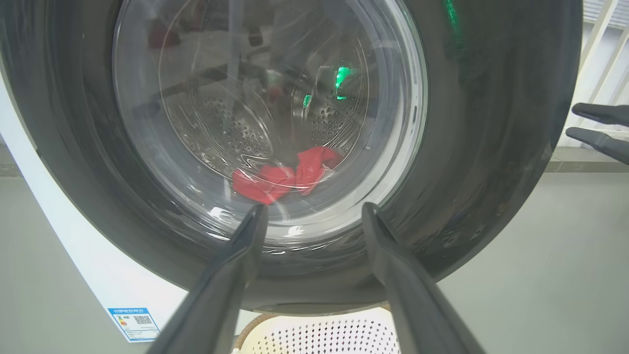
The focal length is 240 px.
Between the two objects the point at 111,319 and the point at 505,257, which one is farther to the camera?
the point at 505,257

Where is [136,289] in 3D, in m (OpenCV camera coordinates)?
(-0.277, 0.184, 0.364)

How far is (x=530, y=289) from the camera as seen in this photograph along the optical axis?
586 mm

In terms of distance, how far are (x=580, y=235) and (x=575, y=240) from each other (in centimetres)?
5.3

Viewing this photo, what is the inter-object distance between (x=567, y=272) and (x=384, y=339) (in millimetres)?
628

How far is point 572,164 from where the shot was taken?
119.2cm

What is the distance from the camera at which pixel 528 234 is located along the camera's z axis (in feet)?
2.550

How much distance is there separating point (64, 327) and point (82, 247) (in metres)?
0.317

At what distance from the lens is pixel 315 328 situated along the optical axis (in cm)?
41.6

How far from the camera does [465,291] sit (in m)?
0.582

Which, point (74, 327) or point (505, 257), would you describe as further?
point (505, 257)

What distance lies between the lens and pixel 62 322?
45.7 centimetres

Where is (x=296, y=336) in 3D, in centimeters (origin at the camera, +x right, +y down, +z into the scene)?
(-3.1, 28.4, 41.2)

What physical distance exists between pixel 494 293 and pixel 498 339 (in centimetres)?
12.6

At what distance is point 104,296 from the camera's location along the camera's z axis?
1.198ft

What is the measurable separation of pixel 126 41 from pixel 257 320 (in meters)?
0.403

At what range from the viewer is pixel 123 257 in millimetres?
332

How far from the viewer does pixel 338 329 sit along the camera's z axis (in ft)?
1.390

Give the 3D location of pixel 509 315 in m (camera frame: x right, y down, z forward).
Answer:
(0.449, 0.328, 0.525)

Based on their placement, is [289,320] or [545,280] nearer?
[289,320]

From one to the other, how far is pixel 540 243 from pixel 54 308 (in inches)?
51.37
